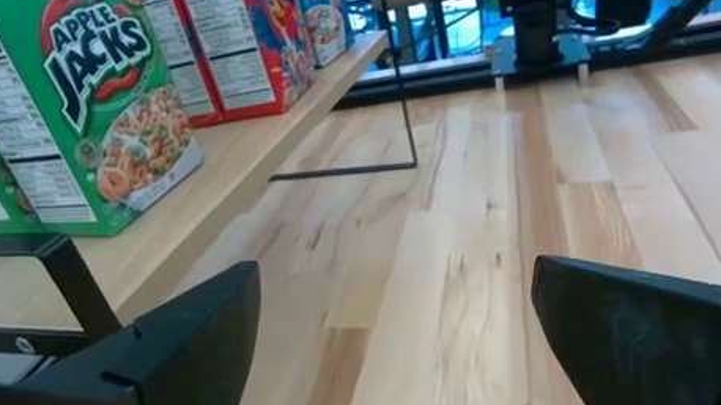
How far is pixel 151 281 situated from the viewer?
18.1cm

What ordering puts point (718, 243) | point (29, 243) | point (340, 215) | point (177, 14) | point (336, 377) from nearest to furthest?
point (29, 243), point (177, 14), point (336, 377), point (718, 243), point (340, 215)

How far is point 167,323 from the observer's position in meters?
0.074

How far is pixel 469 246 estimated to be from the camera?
41.4cm

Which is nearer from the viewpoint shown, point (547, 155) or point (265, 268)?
point (265, 268)

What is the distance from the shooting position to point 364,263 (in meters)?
0.424

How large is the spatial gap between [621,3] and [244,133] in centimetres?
61.2

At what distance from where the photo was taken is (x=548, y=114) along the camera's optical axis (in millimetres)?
613

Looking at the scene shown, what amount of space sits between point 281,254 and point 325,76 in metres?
0.172

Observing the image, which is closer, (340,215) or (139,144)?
(139,144)

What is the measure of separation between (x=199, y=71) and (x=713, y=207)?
38.3 cm

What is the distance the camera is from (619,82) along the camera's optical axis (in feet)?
2.141

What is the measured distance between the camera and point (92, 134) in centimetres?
20.8

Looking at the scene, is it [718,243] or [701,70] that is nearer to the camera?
[718,243]

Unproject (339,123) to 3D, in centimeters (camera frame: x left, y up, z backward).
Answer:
(3.3, 11.8, -76.6)

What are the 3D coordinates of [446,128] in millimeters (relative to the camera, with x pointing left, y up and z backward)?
(-108, 94, -647)

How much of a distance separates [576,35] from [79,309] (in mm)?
768

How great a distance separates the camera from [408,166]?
0.569 metres

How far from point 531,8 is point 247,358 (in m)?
0.688

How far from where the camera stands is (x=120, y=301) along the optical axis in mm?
169

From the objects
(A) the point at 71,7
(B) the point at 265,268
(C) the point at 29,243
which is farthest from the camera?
(B) the point at 265,268

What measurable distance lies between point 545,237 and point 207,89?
10.77 inches

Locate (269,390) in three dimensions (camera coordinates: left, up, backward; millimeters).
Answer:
(58, -119, -323)
